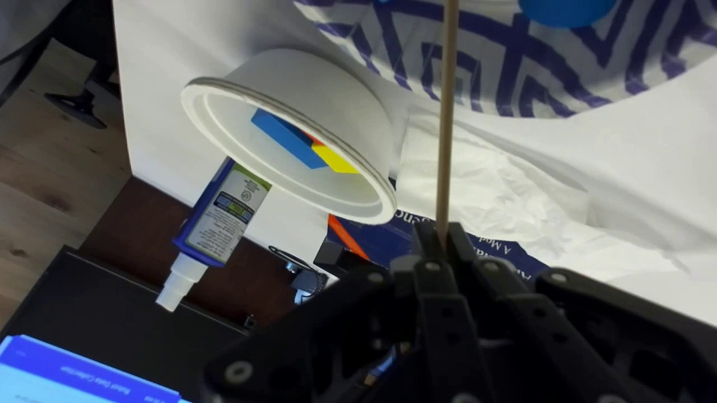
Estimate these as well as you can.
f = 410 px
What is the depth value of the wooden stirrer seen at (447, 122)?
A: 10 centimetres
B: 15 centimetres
B
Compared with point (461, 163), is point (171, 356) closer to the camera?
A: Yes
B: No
B
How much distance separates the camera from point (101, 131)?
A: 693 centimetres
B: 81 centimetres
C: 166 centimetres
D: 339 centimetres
C
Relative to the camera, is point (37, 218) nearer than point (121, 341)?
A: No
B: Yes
A
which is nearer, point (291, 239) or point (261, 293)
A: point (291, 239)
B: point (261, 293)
A
